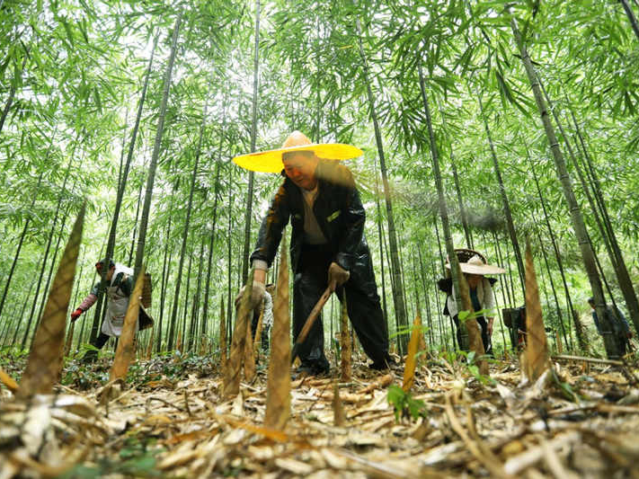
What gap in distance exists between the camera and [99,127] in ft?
16.0

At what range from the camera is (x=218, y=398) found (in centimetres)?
156

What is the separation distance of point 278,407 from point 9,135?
5878 mm

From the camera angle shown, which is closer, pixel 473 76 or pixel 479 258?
pixel 473 76

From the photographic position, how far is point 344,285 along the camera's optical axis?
8.08ft

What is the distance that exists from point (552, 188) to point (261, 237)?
5.43 metres

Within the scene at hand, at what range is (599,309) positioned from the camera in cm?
198

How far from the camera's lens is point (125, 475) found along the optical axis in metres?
0.62

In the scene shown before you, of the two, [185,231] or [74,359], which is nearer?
[74,359]

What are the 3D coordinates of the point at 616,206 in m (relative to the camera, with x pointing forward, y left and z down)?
(5.25, -4.89, -0.55)

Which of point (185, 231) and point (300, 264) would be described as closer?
point (300, 264)

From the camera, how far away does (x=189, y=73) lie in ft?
15.6

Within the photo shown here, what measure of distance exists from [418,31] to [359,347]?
15.5 ft

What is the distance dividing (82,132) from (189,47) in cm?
272

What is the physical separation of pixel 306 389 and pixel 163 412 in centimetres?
76

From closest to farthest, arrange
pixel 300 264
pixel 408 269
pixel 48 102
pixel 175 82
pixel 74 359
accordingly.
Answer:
1. pixel 300 264
2. pixel 74 359
3. pixel 48 102
4. pixel 175 82
5. pixel 408 269

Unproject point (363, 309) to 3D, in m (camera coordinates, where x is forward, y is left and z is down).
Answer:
(2.53, -0.35, 0.55)

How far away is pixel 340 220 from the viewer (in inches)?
96.9

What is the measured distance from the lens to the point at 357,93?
3051mm

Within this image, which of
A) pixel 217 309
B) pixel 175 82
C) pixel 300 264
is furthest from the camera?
pixel 217 309

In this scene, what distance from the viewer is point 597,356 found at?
209 centimetres

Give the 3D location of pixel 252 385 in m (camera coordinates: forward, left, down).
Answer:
(1.82, 0.38, 0.82)

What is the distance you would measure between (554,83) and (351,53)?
297 centimetres
